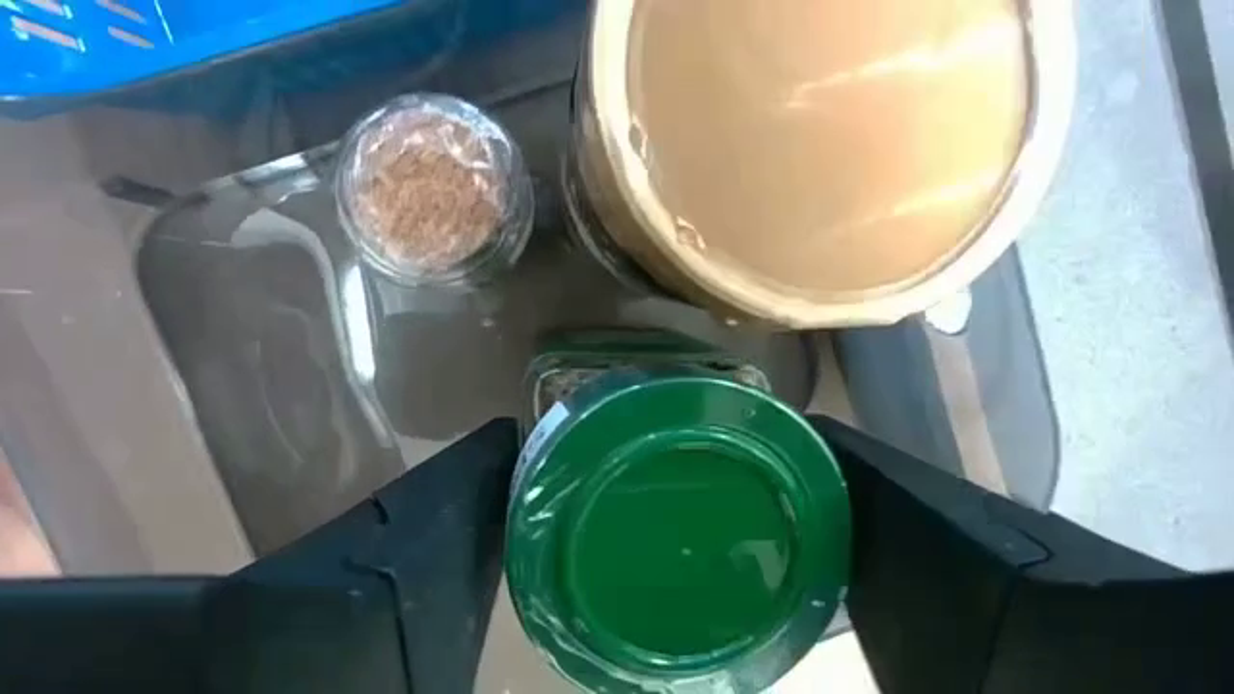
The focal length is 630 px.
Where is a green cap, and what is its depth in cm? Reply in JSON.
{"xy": [679, 506], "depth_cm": 7.6}
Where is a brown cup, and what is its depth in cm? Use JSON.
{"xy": [820, 143], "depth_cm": 7.3}
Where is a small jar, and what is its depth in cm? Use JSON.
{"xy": [432, 182], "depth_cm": 11.8}
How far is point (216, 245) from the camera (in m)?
0.173
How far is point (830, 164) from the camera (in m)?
0.074
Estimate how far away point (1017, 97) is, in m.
0.075
